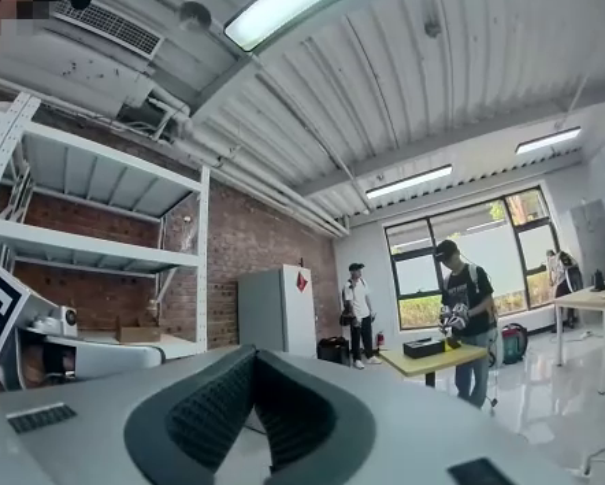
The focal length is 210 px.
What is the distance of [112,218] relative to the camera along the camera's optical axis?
3.311 feet

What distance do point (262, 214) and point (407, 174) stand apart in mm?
2327

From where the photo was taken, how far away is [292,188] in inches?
119.70

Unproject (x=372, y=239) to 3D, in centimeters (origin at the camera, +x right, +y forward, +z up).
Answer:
(146.0, 429.5, 7.3)

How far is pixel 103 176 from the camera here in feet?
2.31

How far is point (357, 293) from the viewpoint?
3.33 m

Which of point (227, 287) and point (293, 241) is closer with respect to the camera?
point (227, 287)

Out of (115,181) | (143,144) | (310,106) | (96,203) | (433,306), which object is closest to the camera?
(115,181)

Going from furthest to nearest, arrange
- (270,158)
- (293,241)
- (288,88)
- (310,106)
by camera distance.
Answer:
1. (293,241)
2. (270,158)
3. (310,106)
4. (288,88)

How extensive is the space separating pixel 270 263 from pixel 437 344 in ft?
6.06

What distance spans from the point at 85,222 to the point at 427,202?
186.08 inches

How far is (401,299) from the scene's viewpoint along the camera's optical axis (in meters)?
3.95

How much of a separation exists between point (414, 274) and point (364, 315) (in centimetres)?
147.3

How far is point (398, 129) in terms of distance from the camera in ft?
7.02

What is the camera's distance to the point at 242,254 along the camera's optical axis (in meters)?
2.08

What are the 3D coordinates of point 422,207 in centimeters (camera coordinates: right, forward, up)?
(229.2, 379.9, 65.7)

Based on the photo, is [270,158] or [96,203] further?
[270,158]

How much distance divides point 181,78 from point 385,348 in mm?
4824

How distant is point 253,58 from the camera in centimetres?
102.6

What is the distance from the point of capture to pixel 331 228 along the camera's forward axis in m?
3.91

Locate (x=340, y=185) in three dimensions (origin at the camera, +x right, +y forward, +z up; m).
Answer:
(0.516, 2.768, 0.757)

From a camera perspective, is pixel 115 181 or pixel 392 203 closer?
pixel 115 181

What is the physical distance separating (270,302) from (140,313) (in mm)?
977
